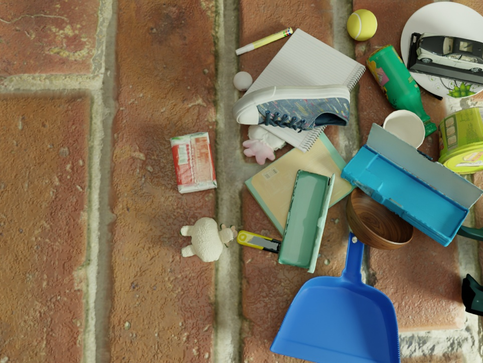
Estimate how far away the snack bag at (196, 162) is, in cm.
92.7
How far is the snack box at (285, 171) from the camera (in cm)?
94.0
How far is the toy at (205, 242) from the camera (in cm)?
89.8
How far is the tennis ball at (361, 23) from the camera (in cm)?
100.4
